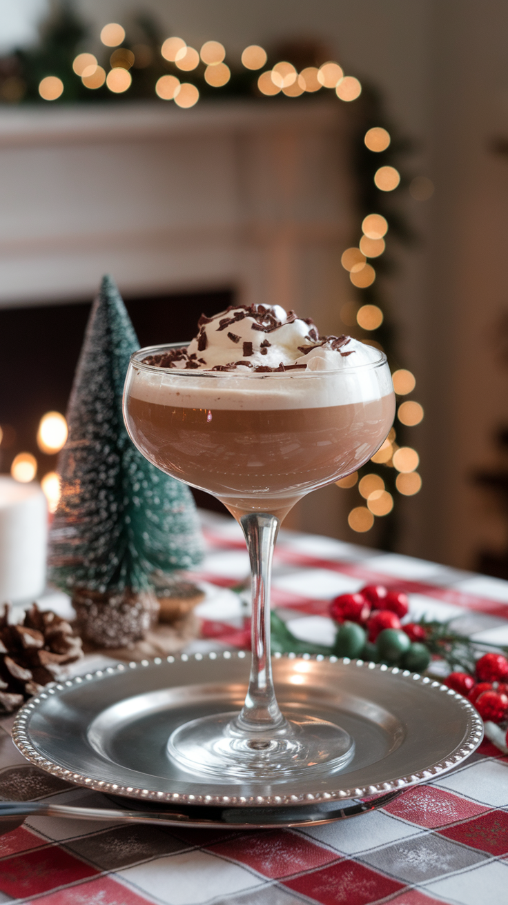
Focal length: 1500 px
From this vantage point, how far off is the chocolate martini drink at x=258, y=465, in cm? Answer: 56 centimetres
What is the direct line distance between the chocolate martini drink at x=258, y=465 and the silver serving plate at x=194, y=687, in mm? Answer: 113 millimetres
